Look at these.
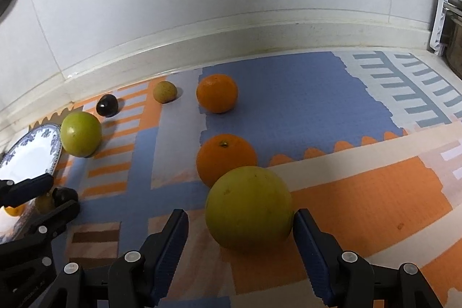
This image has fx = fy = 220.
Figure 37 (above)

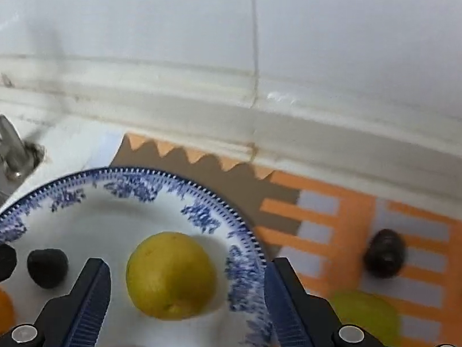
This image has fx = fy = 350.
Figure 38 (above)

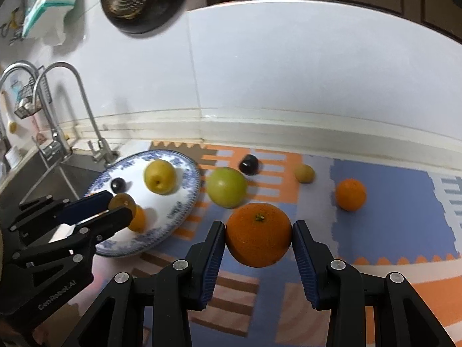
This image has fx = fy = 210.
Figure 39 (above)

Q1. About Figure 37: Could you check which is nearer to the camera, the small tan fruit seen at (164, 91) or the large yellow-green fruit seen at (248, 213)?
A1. The large yellow-green fruit

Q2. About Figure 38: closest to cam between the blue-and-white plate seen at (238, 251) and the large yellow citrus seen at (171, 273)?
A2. The large yellow citrus

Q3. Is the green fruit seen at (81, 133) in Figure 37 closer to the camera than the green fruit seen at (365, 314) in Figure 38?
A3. No

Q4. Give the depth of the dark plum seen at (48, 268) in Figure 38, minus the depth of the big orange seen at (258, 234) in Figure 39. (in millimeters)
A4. 100 mm

